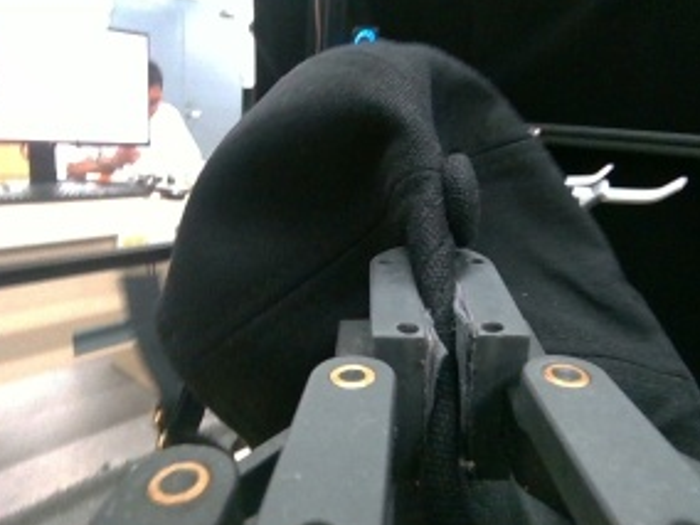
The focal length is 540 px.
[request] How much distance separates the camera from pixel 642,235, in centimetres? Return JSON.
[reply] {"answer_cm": 109}
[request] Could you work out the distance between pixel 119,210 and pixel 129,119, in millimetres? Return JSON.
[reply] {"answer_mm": 365}
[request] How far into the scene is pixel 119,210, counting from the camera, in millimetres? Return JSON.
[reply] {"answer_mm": 1613}
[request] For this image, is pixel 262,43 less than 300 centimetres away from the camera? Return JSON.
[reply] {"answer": true}
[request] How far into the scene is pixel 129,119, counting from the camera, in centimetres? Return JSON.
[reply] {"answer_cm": 179}
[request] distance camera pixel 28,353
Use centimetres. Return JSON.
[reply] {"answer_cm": 142}
